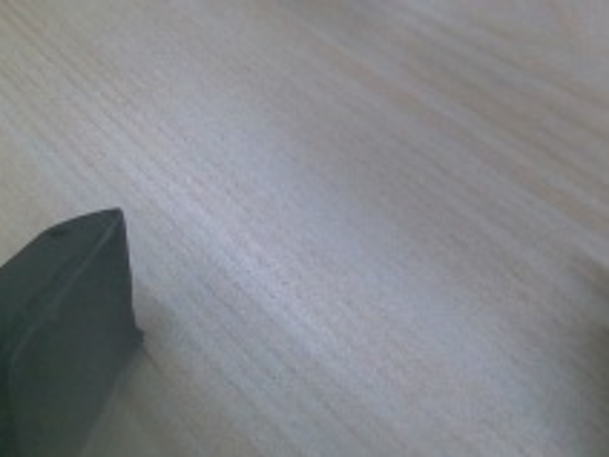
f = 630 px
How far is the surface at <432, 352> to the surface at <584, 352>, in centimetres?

The Euclidean distance from the surface at <432, 352> to the surface at <584, 352> measures 2.4 cm.

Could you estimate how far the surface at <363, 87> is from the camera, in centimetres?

The image puts the surface at <363, 87> at a depth of 12.5 cm.

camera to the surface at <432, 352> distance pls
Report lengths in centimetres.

The surface at <432, 352> appears at a camera distance of 10.1 cm.

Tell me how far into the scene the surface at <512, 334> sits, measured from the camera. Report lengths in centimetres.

The surface at <512, 334> appears at a camera distance of 10.1 cm.

